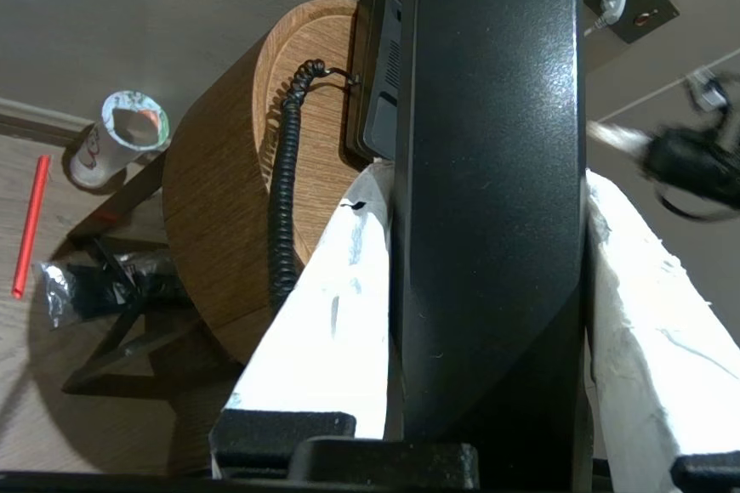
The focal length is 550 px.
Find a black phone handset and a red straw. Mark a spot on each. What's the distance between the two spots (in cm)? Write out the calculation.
Black phone handset: at (490, 109), depth ≈ 9.5 cm
Red straw: at (29, 224), depth ≈ 82.3 cm
Difference in the image plane ≈ 63.8 cm
Depth difference = 82.3 - 9.5 = 72.8 cm
Distance = √(difference in the image plane² + depth difference²) = √(63.8² + 72.8²) = 96.8 cm
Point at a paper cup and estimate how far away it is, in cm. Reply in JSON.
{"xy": [120, 139], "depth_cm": 79.9}
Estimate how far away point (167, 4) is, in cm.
66.4
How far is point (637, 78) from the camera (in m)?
1.047
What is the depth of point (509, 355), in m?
0.089
